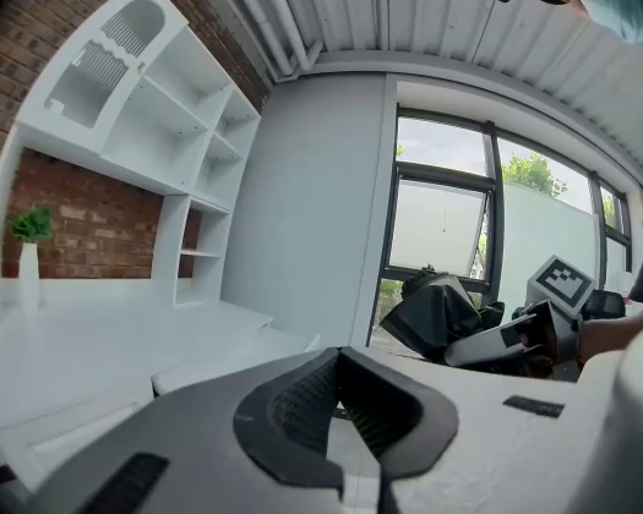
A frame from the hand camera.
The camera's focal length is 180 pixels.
how far away is the umbrella located at (430, 315) from the camera in this shot
I need it in m. Round it. about 0.17m
How distant is the umbrella located at (430, 315) from the spot at (377, 359) (m)? Round it. about 0.12m
What's the depth to the spot at (331, 87) (m)? Round it. about 1.31m
Tell me how far into the scene the spot at (420, 306) sits, measured from the camera. I need it in m. Round it. about 0.18m
